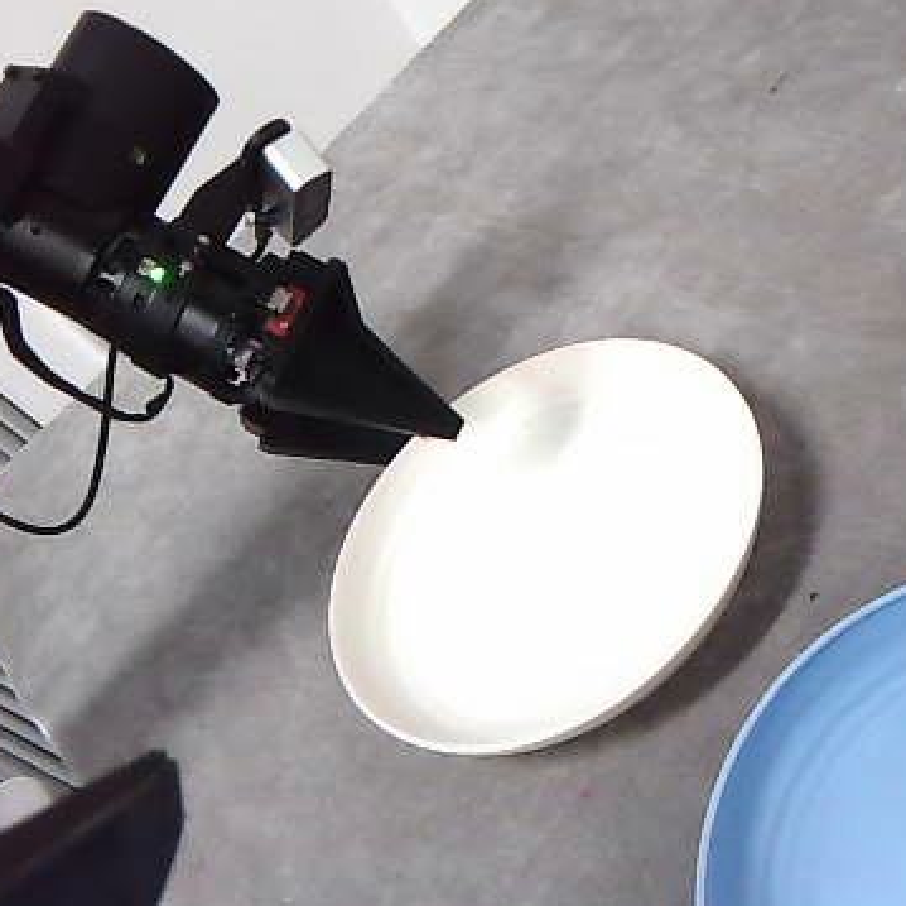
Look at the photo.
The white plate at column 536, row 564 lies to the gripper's left.
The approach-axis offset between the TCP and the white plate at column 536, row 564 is 33.4 centimeters.
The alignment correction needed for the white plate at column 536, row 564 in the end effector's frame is 2.6 centimeters to the left and 12.2 centimeters down.
